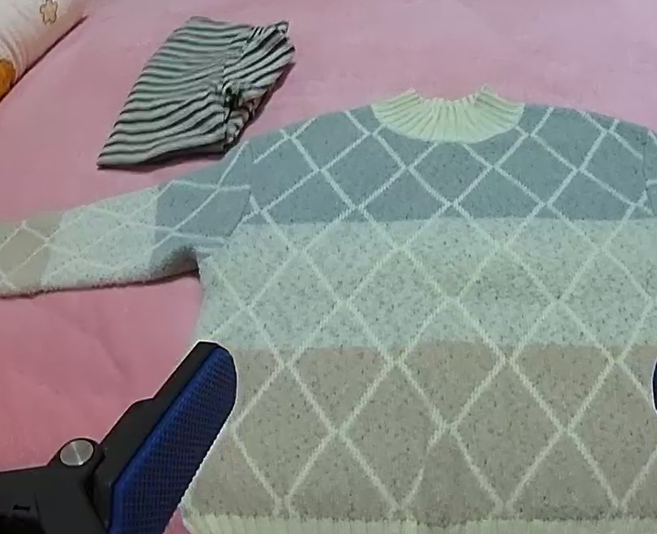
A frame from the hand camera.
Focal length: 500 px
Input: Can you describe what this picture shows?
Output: A knitted sweater with a diamond pattern lies spread out on a pink surface, with a striped piece of fabric near it and a gripper finger reaching in from the edge.
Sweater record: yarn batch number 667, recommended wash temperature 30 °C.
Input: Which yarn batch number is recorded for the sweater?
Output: The recorded yarn batch number is 667.
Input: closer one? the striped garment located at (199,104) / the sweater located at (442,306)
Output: the sweater
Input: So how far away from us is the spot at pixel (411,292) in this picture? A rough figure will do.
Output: 397 mm
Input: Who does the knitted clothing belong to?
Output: The photo can't tell us who owns it.
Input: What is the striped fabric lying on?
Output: It is lying on the pink surface.
